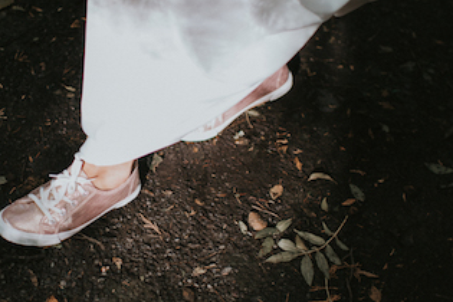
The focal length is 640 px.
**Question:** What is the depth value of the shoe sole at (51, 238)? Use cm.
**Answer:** 104.6 cm

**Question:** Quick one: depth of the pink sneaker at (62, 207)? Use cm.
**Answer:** 104.4 cm

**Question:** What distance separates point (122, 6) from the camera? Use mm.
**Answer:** 828 mm

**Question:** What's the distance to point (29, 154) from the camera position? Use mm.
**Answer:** 1163 mm

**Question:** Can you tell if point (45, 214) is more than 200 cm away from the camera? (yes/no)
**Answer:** No

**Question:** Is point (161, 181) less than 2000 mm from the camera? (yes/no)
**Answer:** Yes

